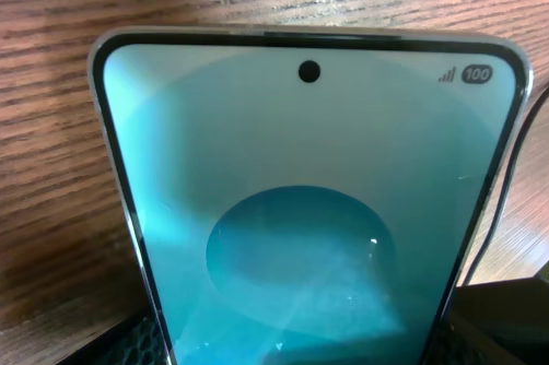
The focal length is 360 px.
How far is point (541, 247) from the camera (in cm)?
46.5
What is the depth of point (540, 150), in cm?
24.3
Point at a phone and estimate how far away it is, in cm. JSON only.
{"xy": [307, 142], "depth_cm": 5.9}
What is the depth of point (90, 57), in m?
0.053
